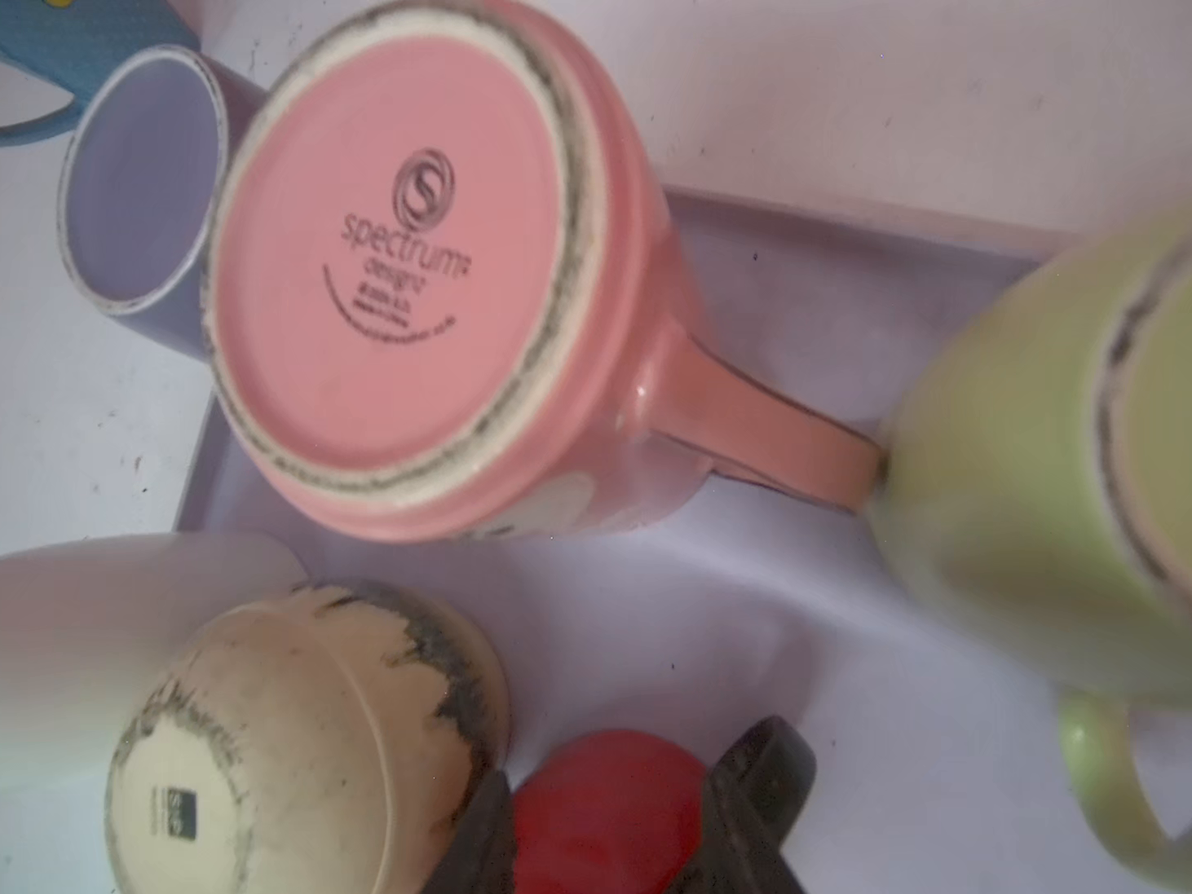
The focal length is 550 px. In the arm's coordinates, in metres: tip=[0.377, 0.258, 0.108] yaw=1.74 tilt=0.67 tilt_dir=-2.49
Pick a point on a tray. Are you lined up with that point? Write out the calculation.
Tray: pixel (690, 626)
Where the gripper would land if lowered straight down: (686, 682)
Error right in the image ≈ 0.001 m
Error up in the image ≈ 0.017 m
Image right, in the arm's axes = (cos(yaw), sin(yaw)) = (cos(1.74), sin(1.74)) = (-0.168, 0.986)
Image up, in the arm's axes = (-sin(yaw), cos(yaw)) = (-0.986, -0.168)
Move = error right × image right + error up × image up = 0.001 × (-0.168, 0.986) + 0.017 × (-0.986, -0.168) = (-0.017, -0.002) m
New position = tip + move = (0.377, 0.258) + (-0.017, -0.002) = (0.360, 0.256) m
Distance to move = √((-0.017)² + (-0.002)²) = 0.017 m
Lined up (within 0.02 m)? 0.017 < 0.02, so yes
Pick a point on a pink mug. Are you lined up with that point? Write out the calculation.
Pink mug: pixel (473, 375)
Where the gripper would land if lowered straight down: (686, 682)
Error right in the image ≈ -0.009 m
Error up in the image ≈ 0.064 m
Image right, in the arm's axes = (cos(yaw), sin(yaw)) = (cos(1.74), sin(1.74)) = (-0.168, 0.986)
Image up, in the arm's axes = (-sin(yaw), cos(yaw)) = (-0.986, -0.168)
Move = error right × image right + error up × image up = -0.009 × (-0.168, 0.986) + 0.064 × (-0.986, -0.168) = (-0.062, -0.020) m
New position = tip + move = (0.377, 0.258) + (-0.062, -0.020) = (0.315, 0.238) m
Distance to move = √((-0.062)² + (-0.020)²) = 0.065 m
Lined up (within 0.02 m)? 0.065 ≥ 0.02, so no
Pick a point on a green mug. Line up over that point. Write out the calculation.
Green mug: pixel (1141, 500)
Where the gripper would land if lowered straight down: (686, 682)
Error right in the image ≈ 0.073 m
Error up in the image ≈ 0.044 m
Image right, in the arm's axes = (cos(yaw), sin(yaw)) = (cos(1.74), sin(1.74)) = (-0.168, 0.986)
Image up, in the arm's axes = (-sin(yaw), cos(yaw)) = (-0.986, -0.168)
Move = error right × image right + error up × image up = 0.073 × (-0.168, 0.986) + 0.044 × (-0.986, -0.168) = (-0.056, 0.065) m
New position = tip + move = (0.377, 0.258) + (-0.056, 0.065) = (0.321, 0.323) m
Distance to move = √((-0.056)² + 0.065²) = 0.086 m
Lined up to begin with (within 0.02 m)? 0.086 ≥ 0.02, so no
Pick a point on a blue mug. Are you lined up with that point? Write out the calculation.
Blue mug: pixel (65, 42)
Where the gripper would land if lowered straight down: (686, 682)
Error right in the image ≈ -0.261 m
Error up in the image ≈ 0.253 m
Image right, in the arm's axes = (cos(yaw), sin(yaw)) = (cos(1.74), sin(1.74)) = (-0.168, 0.986)
Image up, in the arm's axes = (-sin(yaw), cos(yaw)) = (-0.986, -0.168)
Move = error right × image right + error up × image up = -0.261 × (-0.168, 0.986) + 0.253 × (-0.986, -0.168) = (-0.206, -0.300) m
New position = tip + move = (0.377, 0.258) + (-0.206, -0.300) = (0.171, -0.042) m
Distance to move = √((-0.206)² + (-0.300)²) = 0.364 m
Lined up (within 0.02 m)? 0.364 ≥ 0.02, so no
